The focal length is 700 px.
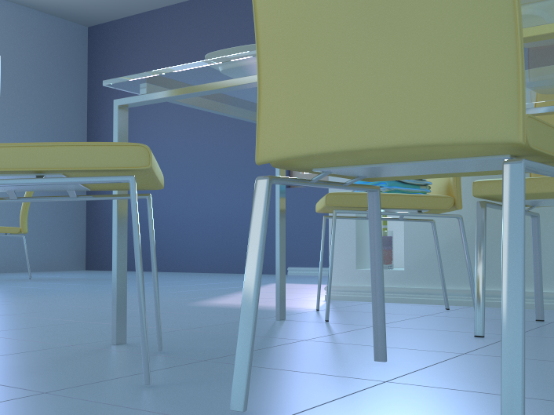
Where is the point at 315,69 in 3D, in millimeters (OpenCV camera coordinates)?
(50, -177, 893)

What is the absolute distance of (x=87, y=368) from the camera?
4.14 feet

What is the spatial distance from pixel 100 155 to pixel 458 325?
3.91 ft

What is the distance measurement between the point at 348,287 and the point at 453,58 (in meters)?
2.09

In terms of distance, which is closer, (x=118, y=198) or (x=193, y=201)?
(x=118, y=198)

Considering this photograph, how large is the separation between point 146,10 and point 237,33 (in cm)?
117

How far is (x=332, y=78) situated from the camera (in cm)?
88

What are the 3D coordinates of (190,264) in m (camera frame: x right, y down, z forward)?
(-0.78, 0.52, 6.31)

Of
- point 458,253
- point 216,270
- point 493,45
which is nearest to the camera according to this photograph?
point 493,45

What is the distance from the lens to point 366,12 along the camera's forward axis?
0.85 metres

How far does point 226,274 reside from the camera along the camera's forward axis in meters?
5.91

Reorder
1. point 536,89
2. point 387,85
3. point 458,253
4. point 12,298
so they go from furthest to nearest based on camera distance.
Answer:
point 12,298, point 458,253, point 536,89, point 387,85

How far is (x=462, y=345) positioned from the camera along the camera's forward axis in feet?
4.97

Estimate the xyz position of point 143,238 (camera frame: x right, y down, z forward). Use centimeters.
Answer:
(-127, 30, 668)

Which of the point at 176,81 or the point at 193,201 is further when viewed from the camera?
the point at 193,201

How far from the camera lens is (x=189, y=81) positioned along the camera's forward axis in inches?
60.3

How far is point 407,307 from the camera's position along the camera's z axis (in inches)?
99.2

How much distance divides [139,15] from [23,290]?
3.93 meters

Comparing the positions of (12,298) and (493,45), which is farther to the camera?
(12,298)

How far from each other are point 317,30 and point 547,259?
179cm

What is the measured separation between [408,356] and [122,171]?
0.67m

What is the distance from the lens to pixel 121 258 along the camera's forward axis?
5.19ft

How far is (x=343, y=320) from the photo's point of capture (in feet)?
6.77
